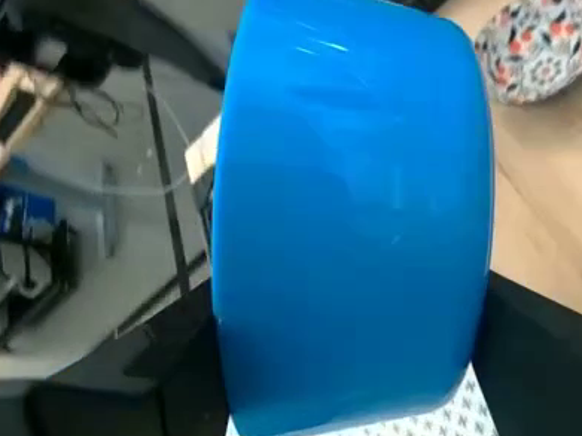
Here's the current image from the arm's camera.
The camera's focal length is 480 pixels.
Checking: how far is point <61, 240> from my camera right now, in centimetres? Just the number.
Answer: 342.5
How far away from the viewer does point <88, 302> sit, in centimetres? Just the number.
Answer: 306.2
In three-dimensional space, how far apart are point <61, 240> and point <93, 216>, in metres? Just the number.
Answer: 0.282
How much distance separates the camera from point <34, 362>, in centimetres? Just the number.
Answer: 331.1
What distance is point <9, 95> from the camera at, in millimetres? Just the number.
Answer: 2108
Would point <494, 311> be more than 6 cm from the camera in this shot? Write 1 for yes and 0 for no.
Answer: 1
